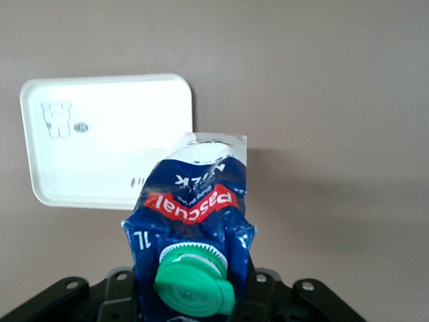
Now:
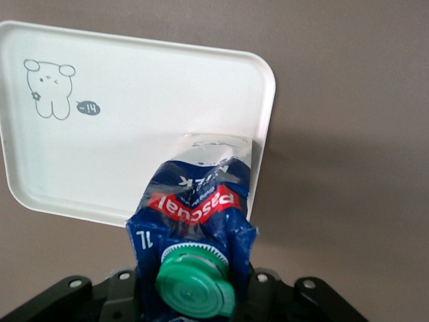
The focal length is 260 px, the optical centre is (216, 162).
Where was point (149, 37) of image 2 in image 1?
[113, 77]
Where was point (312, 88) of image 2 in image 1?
[215, 90]
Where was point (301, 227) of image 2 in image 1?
hidden
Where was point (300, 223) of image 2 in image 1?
hidden
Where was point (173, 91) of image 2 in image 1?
[131, 107]
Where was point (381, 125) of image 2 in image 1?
[266, 106]
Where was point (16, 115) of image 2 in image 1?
[37, 139]
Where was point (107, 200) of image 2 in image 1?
[98, 191]
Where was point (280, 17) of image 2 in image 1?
[187, 51]
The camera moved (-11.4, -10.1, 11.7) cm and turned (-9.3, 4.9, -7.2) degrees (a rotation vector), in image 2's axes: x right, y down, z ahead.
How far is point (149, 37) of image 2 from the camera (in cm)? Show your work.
Same point in image 1: (113, 77)
Lens distortion: small
Without the rotation = (113, 77) rotated by (9.3, -4.9, 7.2) degrees = (93, 7)
Shift in x = 93 - 149 = -56 px
Pixels from centre = 93 - 216 = -123 px
Depth = (focal length × move right - pixels from centre × move ahead) / shift = (260 × (-11.4) - (-123) × 11.7) / (-56) = (-2964 - (-1439.1)) / (-56) = -1524.9 / (-56) = 27.2 cm
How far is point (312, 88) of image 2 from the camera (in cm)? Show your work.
Same point in image 1: (215, 90)
Lens distortion: small
Without the rotation = (215, 90) rotated by (9.3, -4.9, 7.2) degrees = (204, 41)
Shift in x = 204 - 312 = -108 px
Pixels from centre = 204 - 216 = -12 px
Depth = (focal length × move right - pixels from centre × move ahead) / shift = (260 × (-11.4) - (-12) × 11.7) / (-108) = (-2964 - (-140.4)) / (-108) = -2823.6 / (-108) = 26.1 cm
